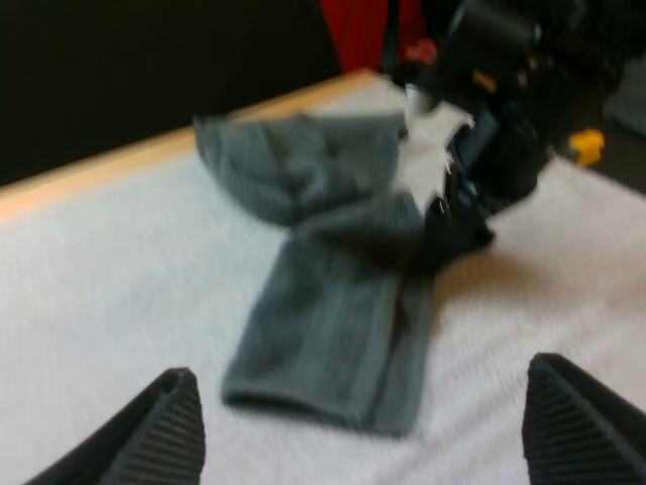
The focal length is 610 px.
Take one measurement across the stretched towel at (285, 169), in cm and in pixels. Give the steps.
Physical size ≈ 21.4 cm
Opposite edges: (212, 172), (396, 166)
Size in the image = √((396 - 212)² + (172 - 166)²) = 184 px
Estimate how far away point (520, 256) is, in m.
0.612
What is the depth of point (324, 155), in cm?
68.4
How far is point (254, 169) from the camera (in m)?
0.620
